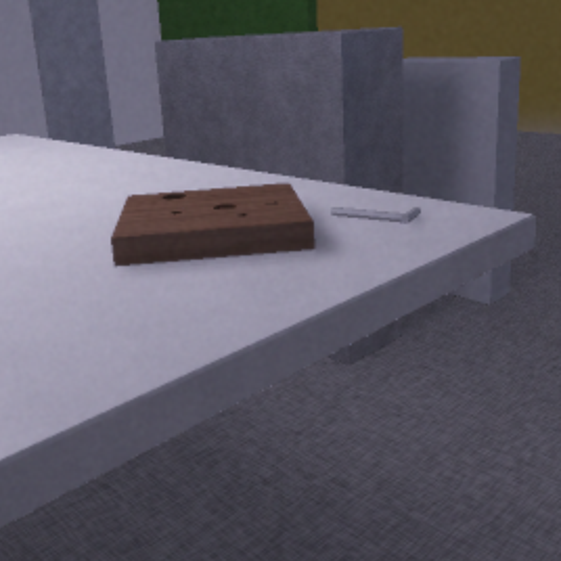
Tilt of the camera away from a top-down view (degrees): 69 deg
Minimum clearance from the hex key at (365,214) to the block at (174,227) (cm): 3 cm
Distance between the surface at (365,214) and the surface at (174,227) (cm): 17 cm
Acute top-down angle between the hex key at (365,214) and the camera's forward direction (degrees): 58 deg
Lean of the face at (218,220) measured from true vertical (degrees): 88 deg
